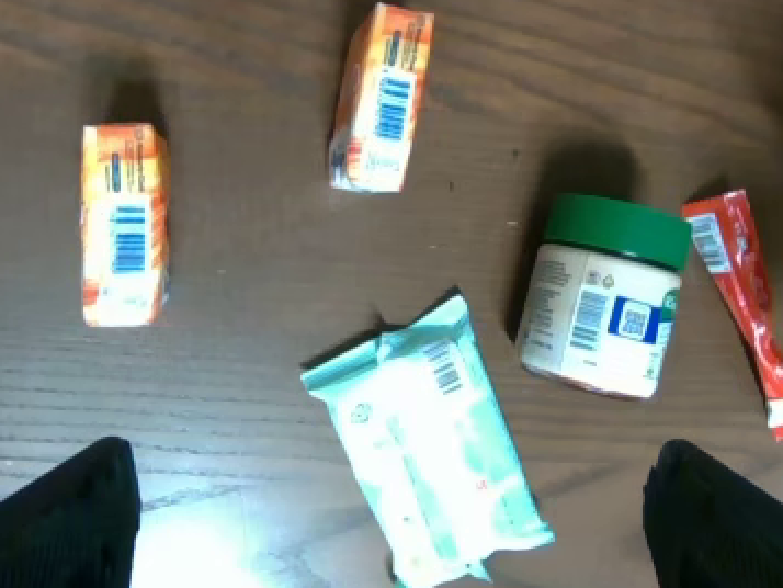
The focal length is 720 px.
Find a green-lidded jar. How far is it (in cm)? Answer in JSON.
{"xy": [613, 255], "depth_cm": 31.0}
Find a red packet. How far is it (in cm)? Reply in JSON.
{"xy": [720, 216], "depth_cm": 38.3}
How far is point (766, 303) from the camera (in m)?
0.398
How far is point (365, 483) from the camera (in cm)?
32.5
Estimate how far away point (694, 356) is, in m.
0.399
